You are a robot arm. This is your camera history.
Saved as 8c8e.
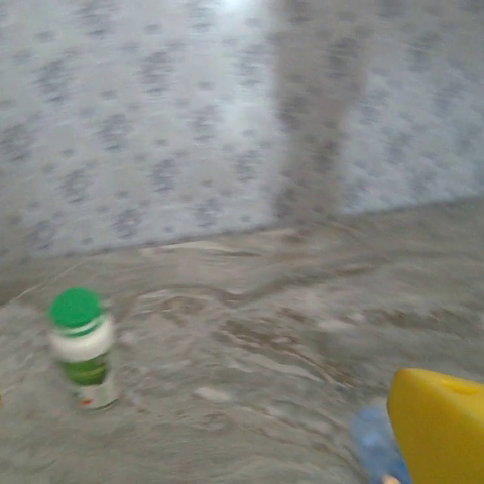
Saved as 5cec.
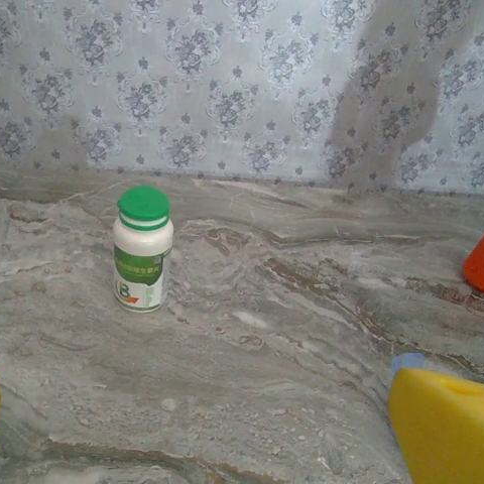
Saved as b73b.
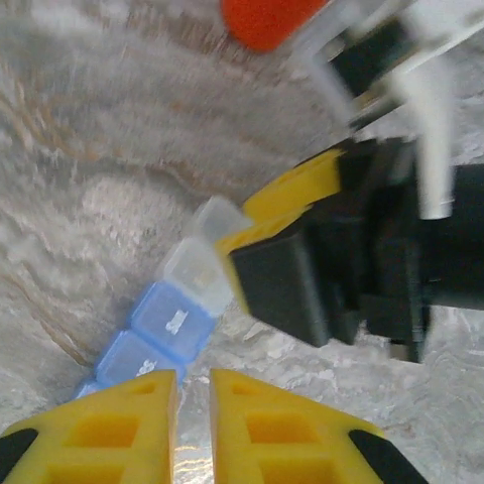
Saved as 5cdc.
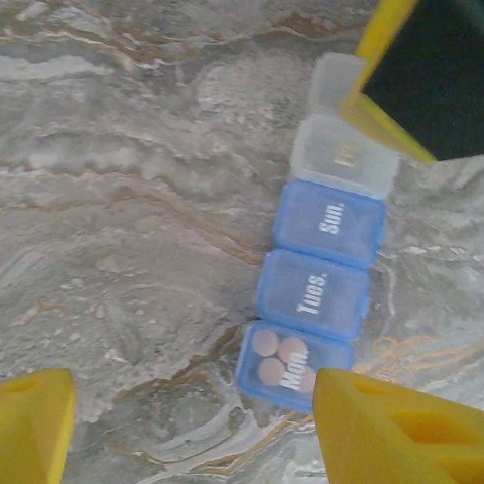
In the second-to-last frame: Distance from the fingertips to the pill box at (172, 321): 11 centimetres.
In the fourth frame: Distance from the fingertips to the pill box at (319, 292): 7 centimetres.
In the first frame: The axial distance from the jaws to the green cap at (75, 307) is 18 centimetres.
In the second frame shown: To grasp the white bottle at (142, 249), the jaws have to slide left.
